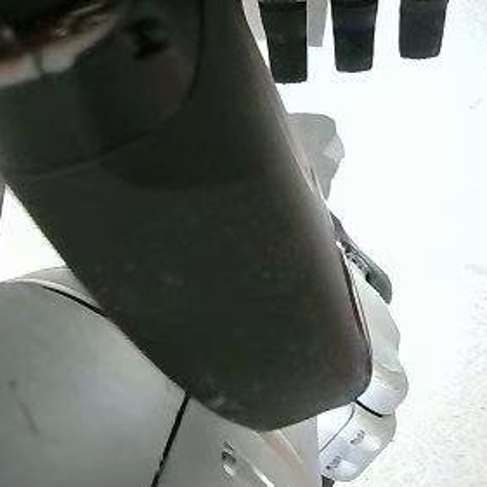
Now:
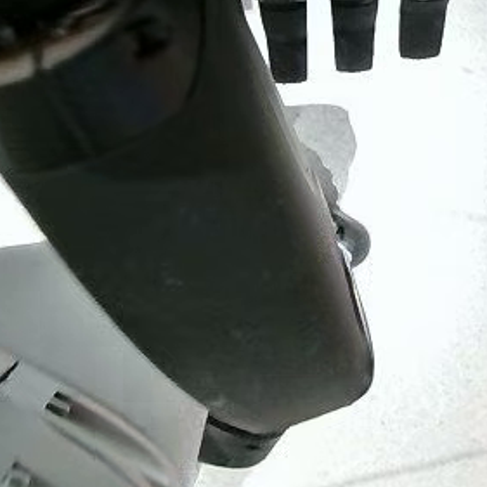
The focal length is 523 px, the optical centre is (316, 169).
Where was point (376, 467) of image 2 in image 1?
out of view
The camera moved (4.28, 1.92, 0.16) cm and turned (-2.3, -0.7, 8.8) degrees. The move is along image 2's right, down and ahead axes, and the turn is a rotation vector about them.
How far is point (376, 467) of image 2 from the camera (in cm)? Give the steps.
Match in image 1: out of view, so can't triangulate
Depth by eye ≈ 64.6 cm
